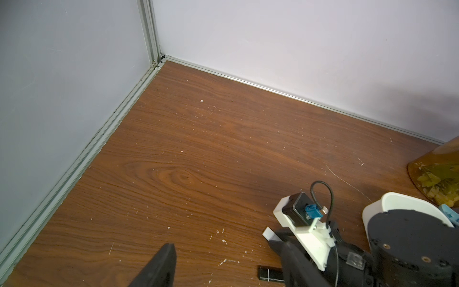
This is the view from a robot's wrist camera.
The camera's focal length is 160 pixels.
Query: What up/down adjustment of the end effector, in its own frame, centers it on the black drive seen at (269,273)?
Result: 213 mm down
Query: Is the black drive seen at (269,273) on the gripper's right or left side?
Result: right
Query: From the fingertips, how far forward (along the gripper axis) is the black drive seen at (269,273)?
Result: 100 mm
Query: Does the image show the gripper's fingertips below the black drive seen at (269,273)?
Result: no
